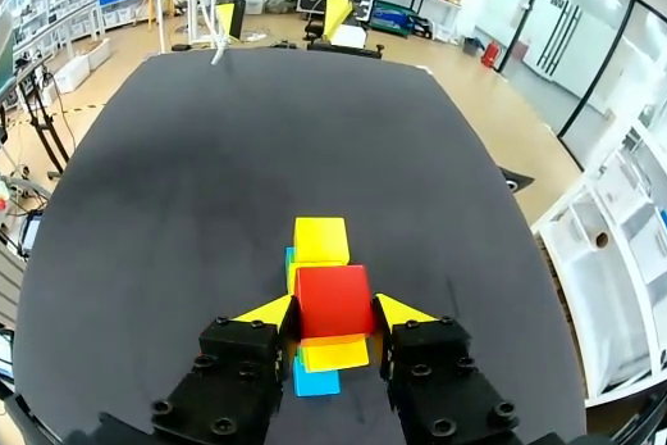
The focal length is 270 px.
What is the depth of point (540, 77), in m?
2.777
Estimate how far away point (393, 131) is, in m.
0.394
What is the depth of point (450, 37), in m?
3.790
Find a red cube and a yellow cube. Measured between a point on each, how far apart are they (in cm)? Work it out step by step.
Red cube: pixel (332, 293), depth ≈ 12.0 cm
Yellow cube: pixel (320, 240), depth ≈ 15.6 cm
Gap across the image ≈ 2.1 cm
Depth gap = 15.6 - 12.0 = 3.6 cm
Straight-line distance = sqrt(gap across the image^2 + depth gap^2) = sqrt(2.1^2 + 3.6^2) = 4.2 cm
